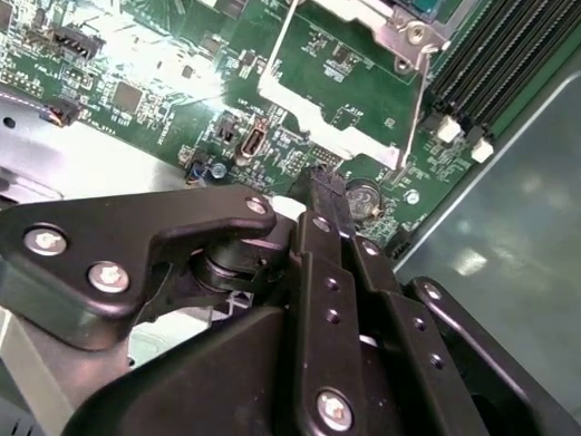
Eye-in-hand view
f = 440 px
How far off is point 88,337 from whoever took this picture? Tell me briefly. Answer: 2.6 in from the camera.
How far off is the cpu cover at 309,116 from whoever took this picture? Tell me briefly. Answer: 5.9 in from the camera.
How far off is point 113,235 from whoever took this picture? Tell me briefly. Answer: 3.1 in from the camera.
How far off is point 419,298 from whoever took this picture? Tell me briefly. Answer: 4.6 in from the camera.
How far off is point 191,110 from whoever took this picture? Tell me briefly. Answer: 8.0 in from the camera.
